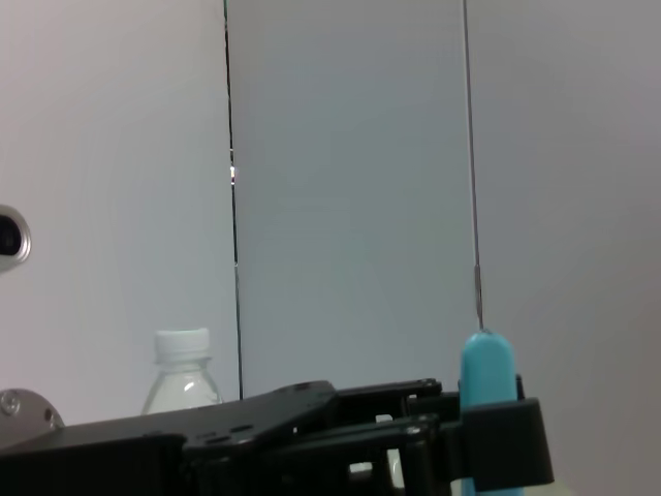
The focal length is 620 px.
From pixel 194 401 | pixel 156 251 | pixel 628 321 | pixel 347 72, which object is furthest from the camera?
pixel 156 251

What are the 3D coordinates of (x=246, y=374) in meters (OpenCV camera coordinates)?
(-0.124, 0.169, 0.849)

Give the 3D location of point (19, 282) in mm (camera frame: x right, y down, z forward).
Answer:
(-347, 36, 689)

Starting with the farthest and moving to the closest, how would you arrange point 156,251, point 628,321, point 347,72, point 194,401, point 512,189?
point 156,251 → point 347,72 → point 512,189 → point 628,321 → point 194,401

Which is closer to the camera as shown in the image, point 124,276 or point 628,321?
point 628,321

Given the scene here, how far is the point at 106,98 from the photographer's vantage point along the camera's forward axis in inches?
29.95

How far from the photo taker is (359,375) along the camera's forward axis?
687 millimetres

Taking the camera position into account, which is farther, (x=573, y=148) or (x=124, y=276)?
(x=124, y=276)

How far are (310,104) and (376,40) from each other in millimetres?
119

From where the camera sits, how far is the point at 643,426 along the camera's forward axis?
1.525ft

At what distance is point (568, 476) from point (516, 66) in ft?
1.131

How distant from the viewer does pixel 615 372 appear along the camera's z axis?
48.1 cm

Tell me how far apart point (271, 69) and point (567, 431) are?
1.810ft

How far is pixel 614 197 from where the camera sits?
0.482m

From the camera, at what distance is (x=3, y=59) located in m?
0.689

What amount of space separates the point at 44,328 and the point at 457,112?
503 mm

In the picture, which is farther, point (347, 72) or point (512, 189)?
point (347, 72)

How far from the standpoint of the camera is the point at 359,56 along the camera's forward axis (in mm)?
687

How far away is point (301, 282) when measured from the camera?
76.1 centimetres

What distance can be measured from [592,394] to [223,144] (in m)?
0.575

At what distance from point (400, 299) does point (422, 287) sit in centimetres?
3.3

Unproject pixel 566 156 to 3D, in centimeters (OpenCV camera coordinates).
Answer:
(18.5, -7.6, 51.1)

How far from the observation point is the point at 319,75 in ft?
2.419
